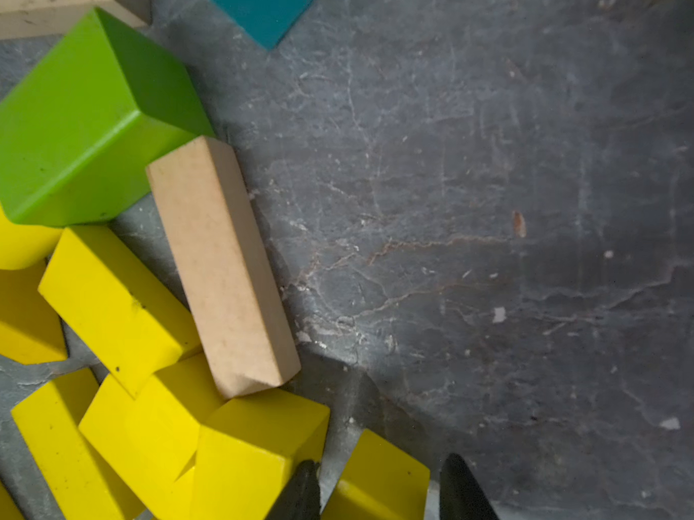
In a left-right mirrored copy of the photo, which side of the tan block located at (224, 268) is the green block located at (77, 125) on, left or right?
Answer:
right
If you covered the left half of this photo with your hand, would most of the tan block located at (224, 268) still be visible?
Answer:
no
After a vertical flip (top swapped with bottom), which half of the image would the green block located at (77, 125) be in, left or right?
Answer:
left
